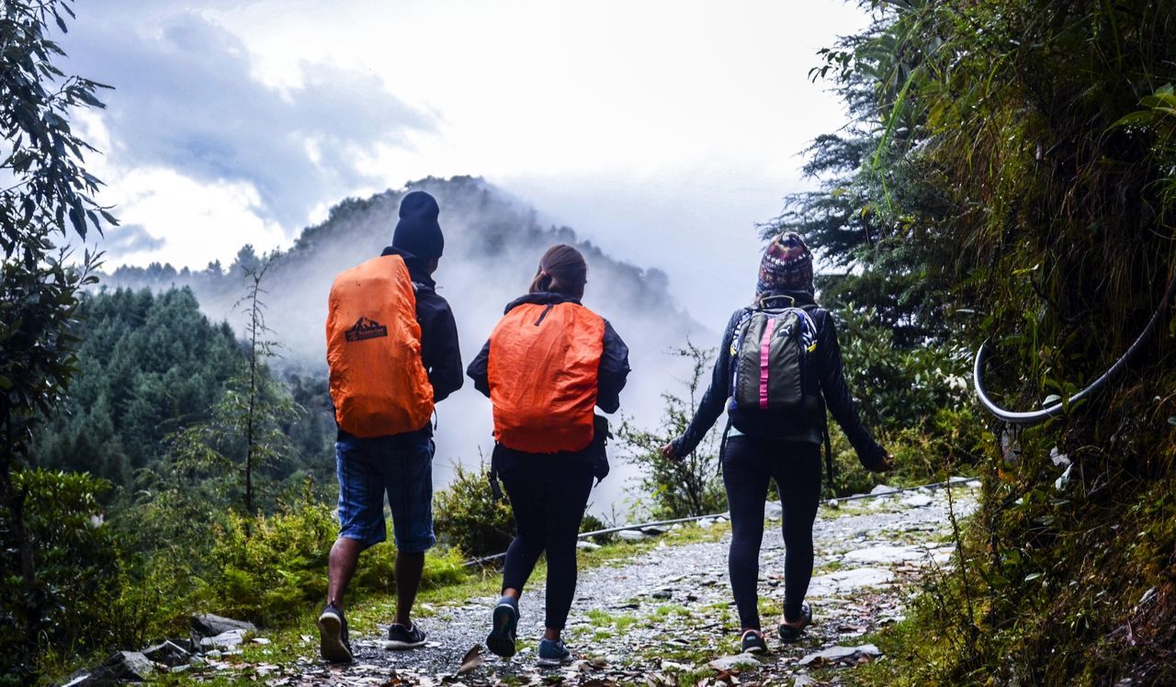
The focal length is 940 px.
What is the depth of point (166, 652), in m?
5.242
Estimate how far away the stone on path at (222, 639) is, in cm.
575.0
